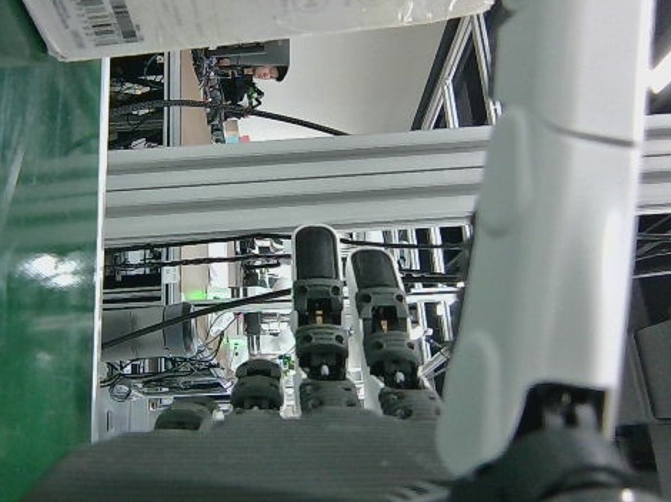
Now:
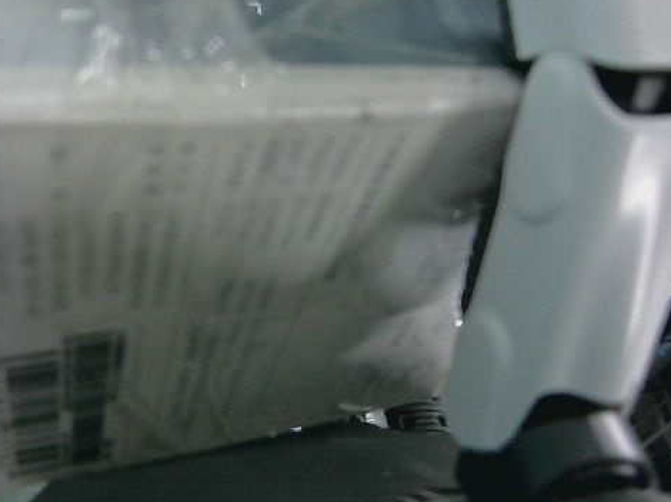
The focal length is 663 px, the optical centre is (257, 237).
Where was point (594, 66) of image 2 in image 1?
moved
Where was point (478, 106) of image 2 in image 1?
out of view
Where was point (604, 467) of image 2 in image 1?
on the gripper
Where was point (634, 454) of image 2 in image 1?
moved
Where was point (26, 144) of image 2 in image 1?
out of view
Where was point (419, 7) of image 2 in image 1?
out of view
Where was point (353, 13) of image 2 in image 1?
out of view
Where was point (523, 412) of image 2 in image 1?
moved
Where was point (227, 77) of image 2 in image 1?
out of view
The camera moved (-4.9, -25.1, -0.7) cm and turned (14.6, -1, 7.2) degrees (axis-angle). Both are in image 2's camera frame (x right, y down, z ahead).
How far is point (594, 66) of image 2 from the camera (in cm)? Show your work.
Same point in image 1: it moved, so can't triangulate
Depth by eye ≈ 6.4 cm
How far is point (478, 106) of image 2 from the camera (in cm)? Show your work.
Same point in image 1: out of view, so can't triangulate
Depth by eye ≈ 7.4 cm
